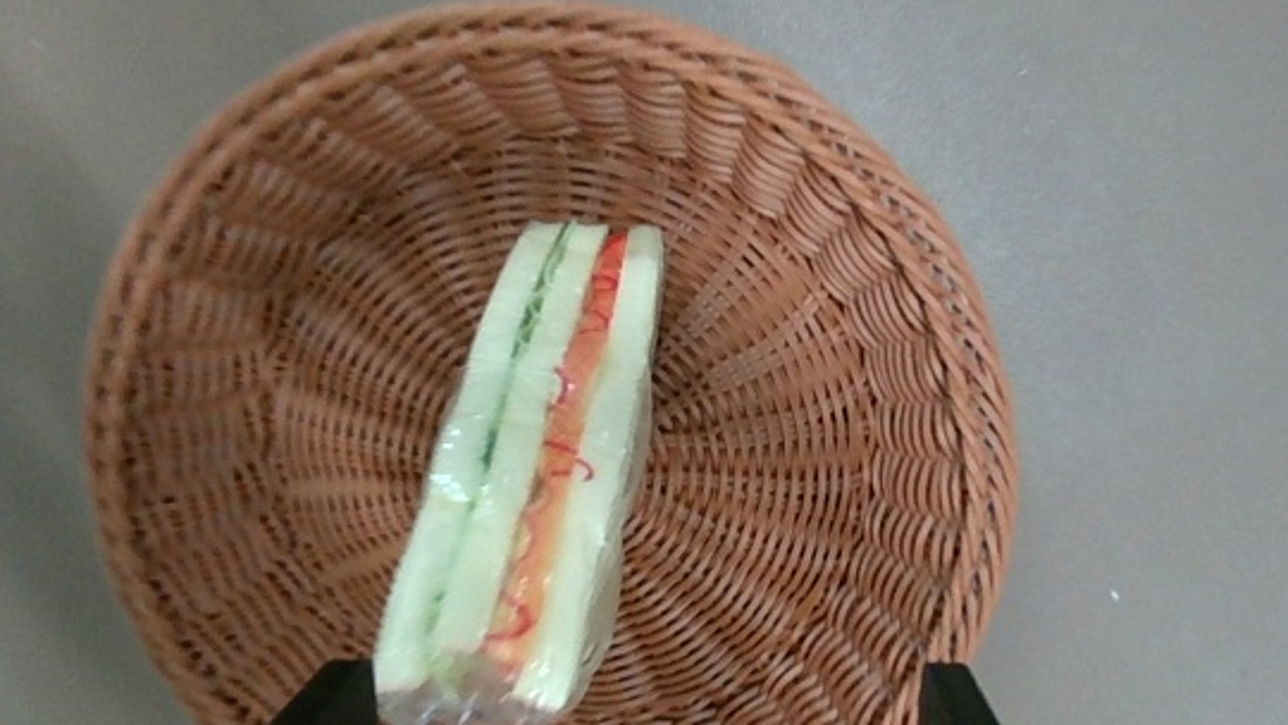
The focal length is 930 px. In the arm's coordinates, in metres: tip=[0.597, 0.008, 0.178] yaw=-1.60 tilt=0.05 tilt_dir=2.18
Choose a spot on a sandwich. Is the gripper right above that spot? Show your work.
Sandwich: pixel (540, 487)
Where the gripper would land: (703, 440)
Error right in the picture: about -0.038 m
Error up in the picture: about 0.009 m, ignoring height (the point only appears below the landing spot because of the viewpoint)
Picture right, in the arm's axes = (cos(yaw), sin(yaw)) = (cos(-1.60), sin(-1.60)) = (-0.029, -1.000)
Picture up, in the arm's axes = (-sin(yaw), cos(yaw)) = (1.000, -0.029)
Move = error right * picture right + error up * picture up = -0.038 * (-0.029, -1.000) + 0.009 * (1.000, -0.029) = (0.010, 0.038) m
New position = tip + move = (0.597, 0.008) + (0.010, 0.038) = (0.607, 0.046) m
Distance to move = sqrt(0.010^2 + 0.038^2) = 0.039 m
Lined up (within 0.02 m)? 0.039 >= 0.02, so no
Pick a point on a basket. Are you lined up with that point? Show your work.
Basket: pixel (788, 394)
Where the gripper would land: (703, 440)
Error right in the picture: about 0.030 m
Error up in the picture: about 0.017 m
Picture right, in the arm's axes = (cos(yaw), sin(yaw)) = (cos(-1.60), sin(-1.60)) = (-0.029, -1.000)
Picture up, in the arm's axes = (-sin(yaw), cos(yaw)) = (1.000, -0.029)
Move = error right * picture right + error up * picture up = 0.030 * (-0.029, -1.000) + 0.017 * (1.000, -0.029) = (0.016, -0.030) m
New position = tip + move = (0.597, 0.008) + (0.016, -0.030) = (0.613, -0.022) m
Distance to move = sqrt(0.016^2 + (-0.030)^2) = 0.034 m
Lined up (within 0.02 m)? 0.034 >= 0.02, so no
